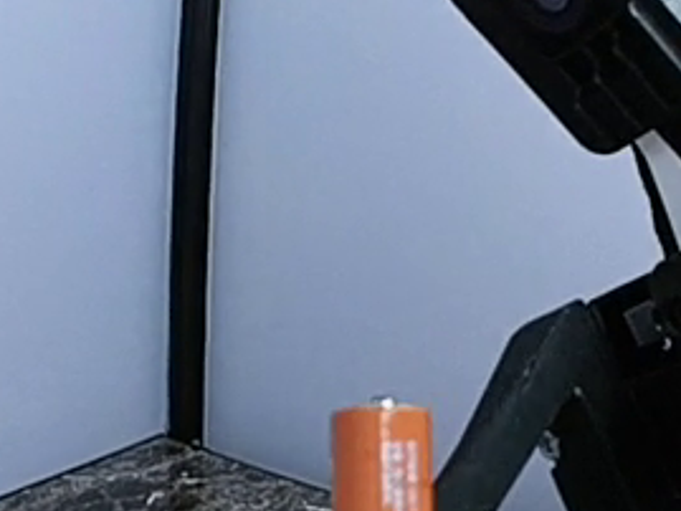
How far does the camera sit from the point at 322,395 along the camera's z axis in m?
0.891

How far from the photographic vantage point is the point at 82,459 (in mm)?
852

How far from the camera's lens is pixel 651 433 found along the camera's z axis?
169 mm

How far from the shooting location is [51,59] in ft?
2.475

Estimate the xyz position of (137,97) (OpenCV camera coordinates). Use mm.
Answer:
(-207, -160, 860)

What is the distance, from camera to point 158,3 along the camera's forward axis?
86.3cm

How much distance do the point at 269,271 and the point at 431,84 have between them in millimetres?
267

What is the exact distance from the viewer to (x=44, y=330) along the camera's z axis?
0.789 meters

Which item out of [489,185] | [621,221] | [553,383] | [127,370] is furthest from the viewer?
[127,370]

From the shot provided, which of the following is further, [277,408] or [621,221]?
[277,408]

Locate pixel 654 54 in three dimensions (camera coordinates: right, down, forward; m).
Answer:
(0.055, -0.036, 0.144)

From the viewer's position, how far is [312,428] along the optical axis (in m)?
0.903

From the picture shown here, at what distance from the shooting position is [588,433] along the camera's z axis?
0.537ft

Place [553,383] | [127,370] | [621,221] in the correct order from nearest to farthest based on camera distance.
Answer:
[553,383] → [621,221] → [127,370]

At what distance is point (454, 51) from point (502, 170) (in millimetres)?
117

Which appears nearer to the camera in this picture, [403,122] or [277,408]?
[403,122]

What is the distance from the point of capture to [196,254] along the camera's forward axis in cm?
94.0

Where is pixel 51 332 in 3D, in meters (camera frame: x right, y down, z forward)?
(-0.275, 0.074, 0.797)

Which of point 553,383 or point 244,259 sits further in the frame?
point 244,259

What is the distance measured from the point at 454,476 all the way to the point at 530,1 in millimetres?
87

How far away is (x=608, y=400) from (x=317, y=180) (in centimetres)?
71.2

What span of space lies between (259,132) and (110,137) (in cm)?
15.7

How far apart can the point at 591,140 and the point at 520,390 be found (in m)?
0.051
